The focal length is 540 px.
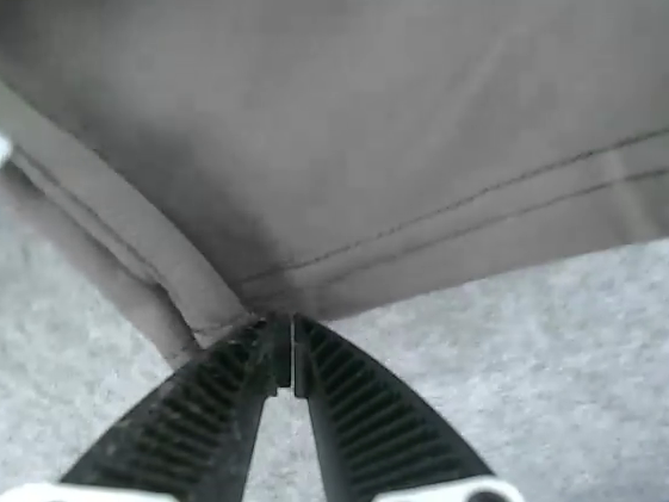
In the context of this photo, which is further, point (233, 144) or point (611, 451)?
point (611, 451)

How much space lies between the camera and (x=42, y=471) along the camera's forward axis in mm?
215

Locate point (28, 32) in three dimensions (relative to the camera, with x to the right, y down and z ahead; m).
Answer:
(-0.065, -0.047, 0.115)

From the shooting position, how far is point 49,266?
6.24 inches

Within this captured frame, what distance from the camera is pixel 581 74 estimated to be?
0.380 ft

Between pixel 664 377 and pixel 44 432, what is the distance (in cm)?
21.3

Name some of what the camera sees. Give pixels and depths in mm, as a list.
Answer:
- dark brown folded cotton shirt (364, 121): 124 mm

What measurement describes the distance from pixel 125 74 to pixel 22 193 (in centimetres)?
4.3

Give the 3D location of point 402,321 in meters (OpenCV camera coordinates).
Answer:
(0.020, 0.021, 0.161)

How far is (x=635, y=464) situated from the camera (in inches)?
7.36

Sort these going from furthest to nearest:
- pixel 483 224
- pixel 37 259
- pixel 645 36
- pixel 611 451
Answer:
pixel 611 451, pixel 37 259, pixel 483 224, pixel 645 36

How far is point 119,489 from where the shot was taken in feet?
0.258

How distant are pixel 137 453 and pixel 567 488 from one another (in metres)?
0.168

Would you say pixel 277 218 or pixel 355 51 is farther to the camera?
pixel 277 218

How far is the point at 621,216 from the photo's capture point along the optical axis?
130mm

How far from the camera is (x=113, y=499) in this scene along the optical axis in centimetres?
7.3

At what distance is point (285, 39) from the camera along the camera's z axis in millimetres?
115

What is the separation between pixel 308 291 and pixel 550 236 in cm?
6.4
